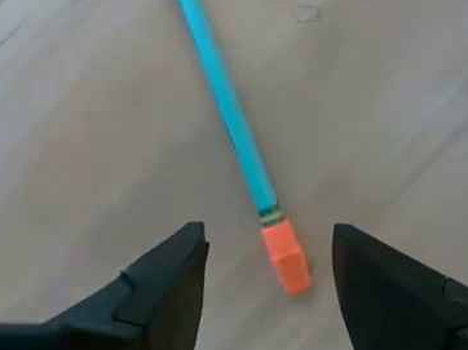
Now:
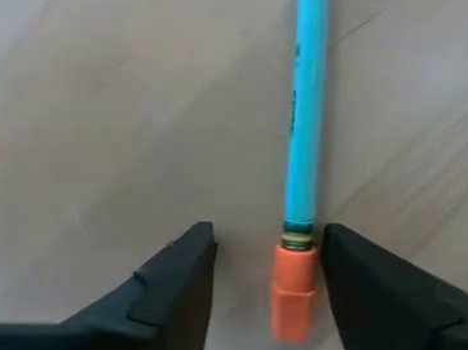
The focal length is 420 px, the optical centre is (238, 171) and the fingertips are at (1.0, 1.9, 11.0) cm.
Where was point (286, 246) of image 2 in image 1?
[272, 225]
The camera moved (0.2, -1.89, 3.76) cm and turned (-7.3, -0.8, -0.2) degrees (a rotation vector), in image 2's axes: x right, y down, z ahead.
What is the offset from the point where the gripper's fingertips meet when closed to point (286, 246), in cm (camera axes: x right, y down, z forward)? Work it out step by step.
Same point in image 1: (272, 225)
Lens distortion: small
With the camera's turn undone = (272, 225) rotated by (7.3, 0.8, 0.2) degrees = (278, 171)
Parallax in y = 171 - 246 = -75 px
Pixels from centre = 171 - 171 = 0 px
Depth = (focal length × move down - pixels from centre × move ahead) / parallax = (420 × (-1.89) - 0 × 3.76) / (-75) = (-793.8 - 0) / (-75) = -793.8 / (-75) = 10.6 cm
Right of the camera = (x - centre x) × depth / focal length = (286 - 238) × 10.6 / 420 = 1.2 cm
Down from the camera = (y - centre y) × depth / focal length = (246 - 171) × 10.6 / 420 = 1.9 cm
From the fingertips = (right, down, depth) - fingertips = (1.2, 1.9, 10.6) - (1.0, 1.9, 11.0) = (0.2, 0.0, -0.4) cm
Is that point where the fingertips would close? yes
